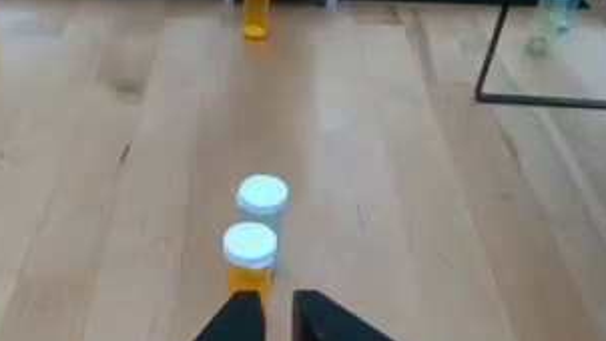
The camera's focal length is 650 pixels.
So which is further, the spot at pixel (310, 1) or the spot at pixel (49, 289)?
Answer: spot at pixel (310, 1)
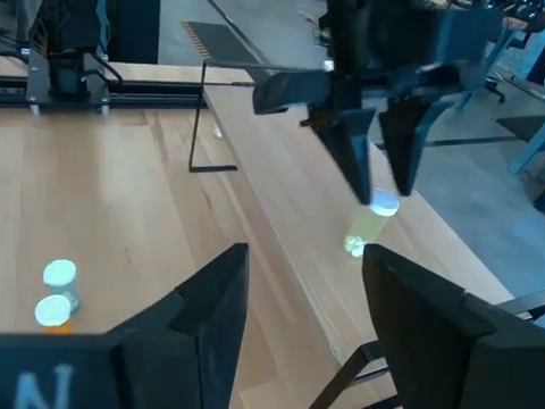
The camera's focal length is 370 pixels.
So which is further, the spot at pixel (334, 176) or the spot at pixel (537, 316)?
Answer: spot at pixel (334, 176)
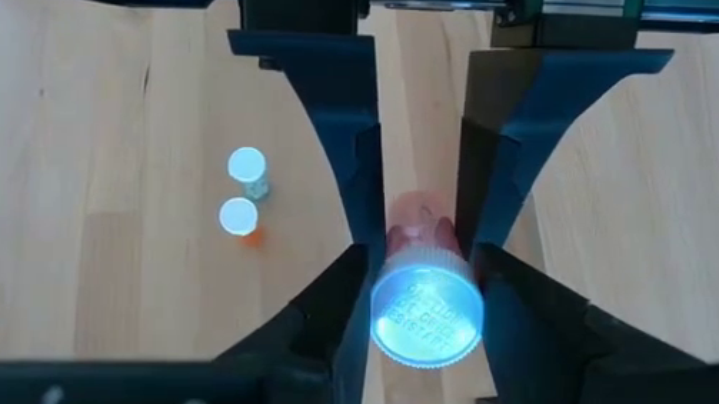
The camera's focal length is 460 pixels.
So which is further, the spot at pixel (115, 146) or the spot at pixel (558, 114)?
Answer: spot at pixel (115, 146)
